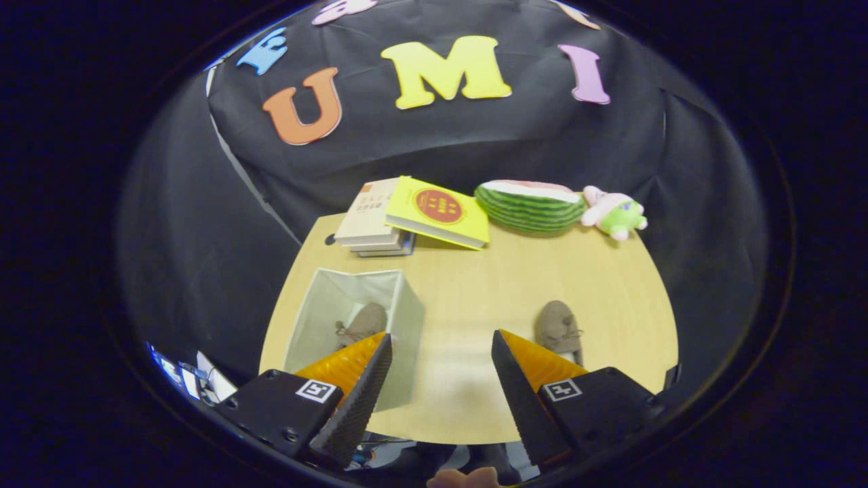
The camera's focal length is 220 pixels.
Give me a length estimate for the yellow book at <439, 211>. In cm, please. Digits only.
26.4

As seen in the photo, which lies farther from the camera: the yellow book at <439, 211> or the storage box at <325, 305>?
yellow book

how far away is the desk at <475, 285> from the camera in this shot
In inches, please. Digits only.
19.6

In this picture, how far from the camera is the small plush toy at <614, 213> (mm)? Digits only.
448

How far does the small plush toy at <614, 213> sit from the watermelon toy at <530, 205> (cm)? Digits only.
26.4

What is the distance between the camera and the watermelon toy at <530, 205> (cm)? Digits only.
47.8

